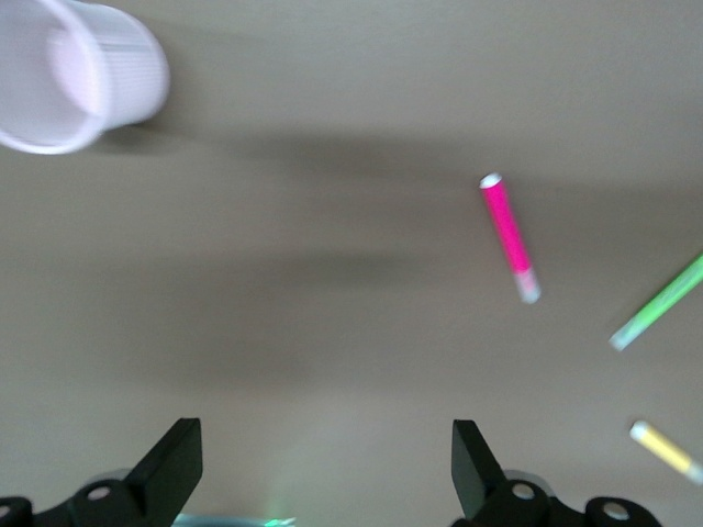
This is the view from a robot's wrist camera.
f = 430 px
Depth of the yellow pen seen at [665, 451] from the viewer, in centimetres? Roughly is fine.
It's 51 cm away.
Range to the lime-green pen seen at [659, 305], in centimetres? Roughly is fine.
About 41 cm from the camera.
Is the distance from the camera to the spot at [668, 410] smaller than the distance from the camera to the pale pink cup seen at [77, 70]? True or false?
false
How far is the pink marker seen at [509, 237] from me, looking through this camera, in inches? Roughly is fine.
15 in, roughly.
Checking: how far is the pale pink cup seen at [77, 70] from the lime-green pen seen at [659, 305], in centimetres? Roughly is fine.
They're about 54 cm apart.
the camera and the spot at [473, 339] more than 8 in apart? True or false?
true
